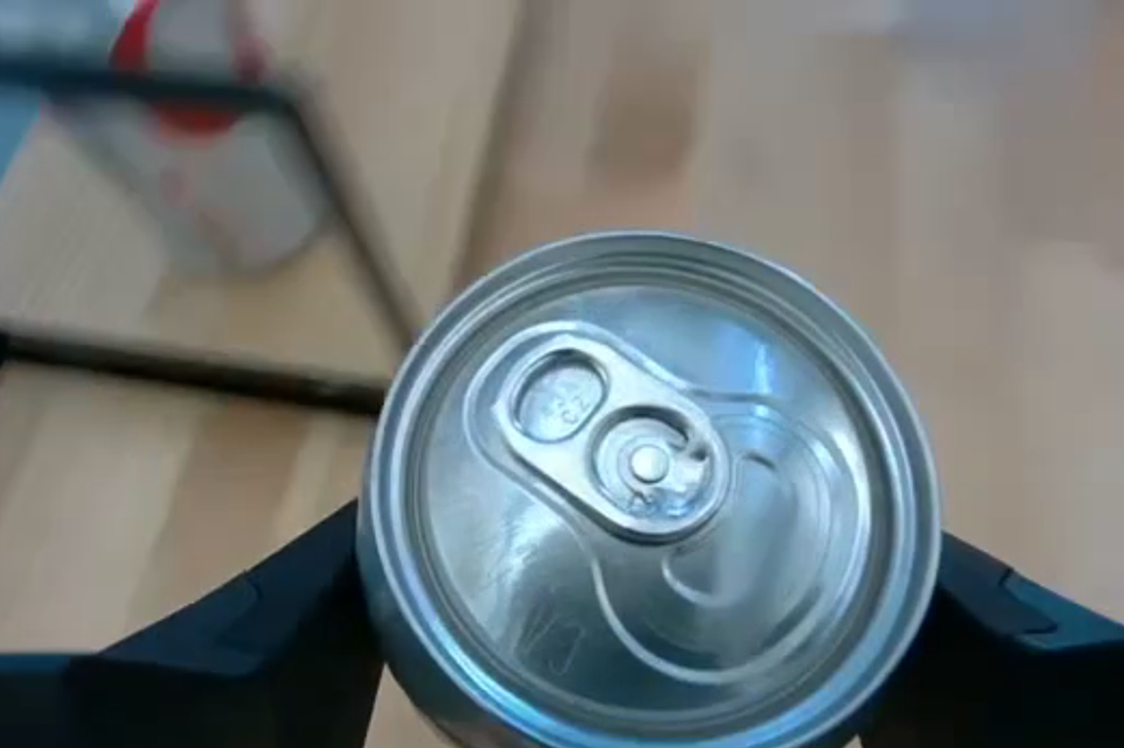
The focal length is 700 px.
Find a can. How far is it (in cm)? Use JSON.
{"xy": [650, 524], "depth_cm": 7.1}
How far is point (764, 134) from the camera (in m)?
0.334
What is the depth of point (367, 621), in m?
0.084
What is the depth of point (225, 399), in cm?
29.5
